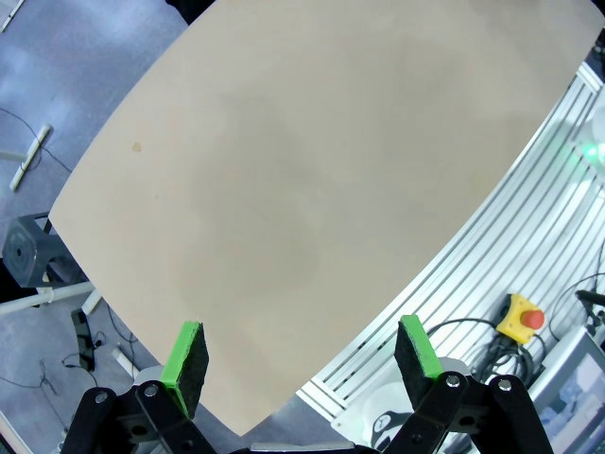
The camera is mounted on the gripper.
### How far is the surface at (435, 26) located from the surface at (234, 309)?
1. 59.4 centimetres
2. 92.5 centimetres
1

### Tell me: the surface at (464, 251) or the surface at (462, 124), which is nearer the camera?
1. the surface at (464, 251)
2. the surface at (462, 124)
2

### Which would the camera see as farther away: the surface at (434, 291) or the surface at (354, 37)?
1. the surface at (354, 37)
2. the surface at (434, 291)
2

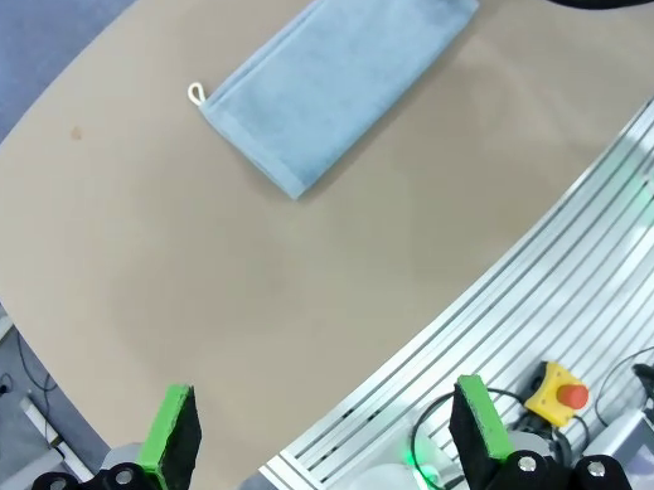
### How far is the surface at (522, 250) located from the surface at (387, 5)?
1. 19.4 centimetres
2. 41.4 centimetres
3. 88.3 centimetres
2

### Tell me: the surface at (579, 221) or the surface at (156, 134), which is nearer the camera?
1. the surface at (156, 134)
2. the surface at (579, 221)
1

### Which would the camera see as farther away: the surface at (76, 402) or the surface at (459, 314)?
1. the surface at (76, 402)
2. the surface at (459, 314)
2

